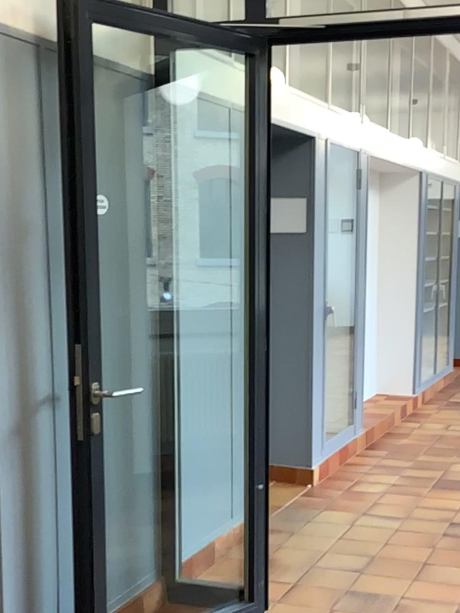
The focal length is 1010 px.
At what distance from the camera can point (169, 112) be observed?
4193 millimetres

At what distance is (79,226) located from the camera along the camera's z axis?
330 centimetres

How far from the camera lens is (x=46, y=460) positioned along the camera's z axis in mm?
3348

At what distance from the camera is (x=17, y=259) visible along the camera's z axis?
10.7 feet

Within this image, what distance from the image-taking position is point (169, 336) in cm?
423

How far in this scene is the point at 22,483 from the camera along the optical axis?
3.30 m

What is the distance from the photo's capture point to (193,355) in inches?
172

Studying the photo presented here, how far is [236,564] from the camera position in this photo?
179 inches

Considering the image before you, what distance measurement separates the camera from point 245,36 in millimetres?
3804
